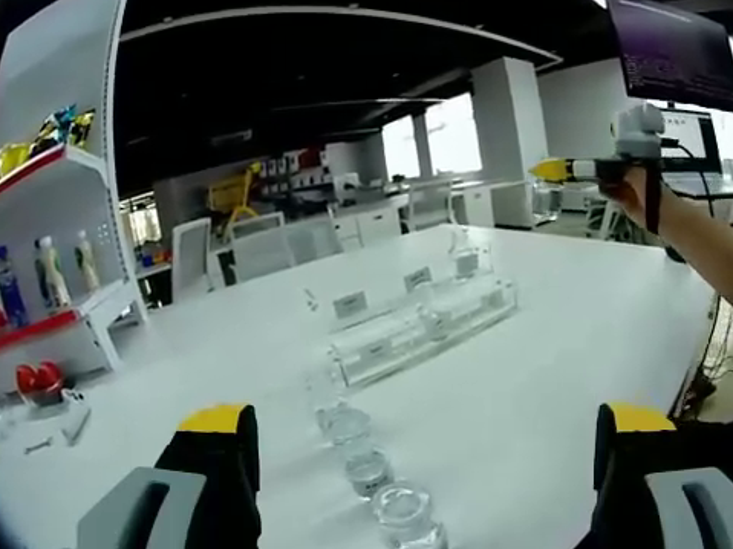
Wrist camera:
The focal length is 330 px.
closer to camera: point (178, 205) or point (499, 80)?
[A] point (178, 205) [B] point (499, 80)
B

closer to camera: point (257, 401) or point (392, 141)?
[A] point (392, 141) [B] point (257, 401)
B

closer to camera: point (649, 317) or point (340, 176)?
[A] point (340, 176) [B] point (649, 317)
B

How far away does point (550, 185) sit from the point where this was shot?
[A] 0.56 m [B] 0.37 m
B

If I drew a straight line from point (550, 185) to point (649, 317), how long would it be?
[A] 0.29 m [B] 0.50 m
A

